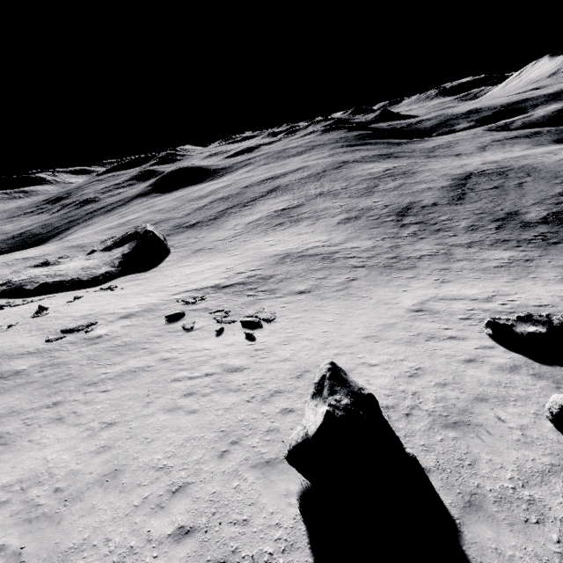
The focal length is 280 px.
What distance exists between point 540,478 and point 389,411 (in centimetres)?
374

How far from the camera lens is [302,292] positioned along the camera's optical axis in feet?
70.5

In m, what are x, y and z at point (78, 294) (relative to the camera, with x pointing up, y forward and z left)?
(-1.36, 30.02, 21.62)

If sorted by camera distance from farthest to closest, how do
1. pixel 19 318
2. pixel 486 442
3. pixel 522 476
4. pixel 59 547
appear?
pixel 19 318 → pixel 486 442 → pixel 522 476 → pixel 59 547

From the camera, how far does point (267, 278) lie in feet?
82.4

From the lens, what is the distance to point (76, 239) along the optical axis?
75938 millimetres

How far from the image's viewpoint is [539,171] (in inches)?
1647

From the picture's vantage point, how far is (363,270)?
24.1 metres

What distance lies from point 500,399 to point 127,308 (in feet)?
75.5

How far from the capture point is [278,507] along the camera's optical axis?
6727 mm

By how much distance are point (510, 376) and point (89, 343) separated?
20.6 m

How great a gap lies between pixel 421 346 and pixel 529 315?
509 cm

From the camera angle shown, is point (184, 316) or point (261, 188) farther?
point (261, 188)

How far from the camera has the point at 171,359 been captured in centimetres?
1355

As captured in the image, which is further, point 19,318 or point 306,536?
point 19,318

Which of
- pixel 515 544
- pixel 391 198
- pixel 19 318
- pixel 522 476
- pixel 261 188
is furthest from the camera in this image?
pixel 261 188

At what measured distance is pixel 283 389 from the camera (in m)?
10.7

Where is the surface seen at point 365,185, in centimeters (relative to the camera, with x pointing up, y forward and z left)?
(1919, 5609, -1674)

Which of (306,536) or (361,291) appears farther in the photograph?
(361,291)

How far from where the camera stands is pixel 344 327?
51.1 ft

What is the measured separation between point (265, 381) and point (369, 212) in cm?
3636

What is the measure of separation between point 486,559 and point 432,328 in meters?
10.6

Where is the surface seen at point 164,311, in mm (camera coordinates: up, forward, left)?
(-2192, 20328, 8417)
